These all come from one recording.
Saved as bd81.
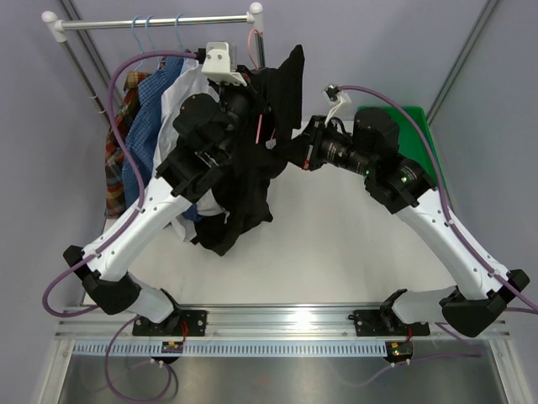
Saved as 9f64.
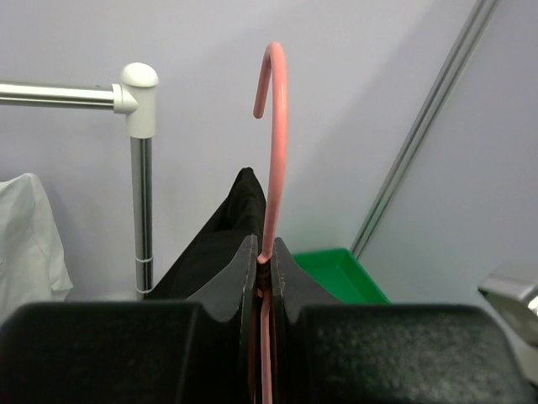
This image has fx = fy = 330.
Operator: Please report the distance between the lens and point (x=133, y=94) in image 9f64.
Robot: about 0.280 meters
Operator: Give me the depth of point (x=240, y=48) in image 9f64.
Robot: about 0.510 meters
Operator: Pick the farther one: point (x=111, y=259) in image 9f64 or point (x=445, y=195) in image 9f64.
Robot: point (x=445, y=195) in image 9f64
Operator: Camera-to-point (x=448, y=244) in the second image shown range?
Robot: about 0.747 meters
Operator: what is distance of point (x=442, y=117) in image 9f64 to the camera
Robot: about 0.749 meters
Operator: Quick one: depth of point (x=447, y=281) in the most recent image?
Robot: about 0.755 meters
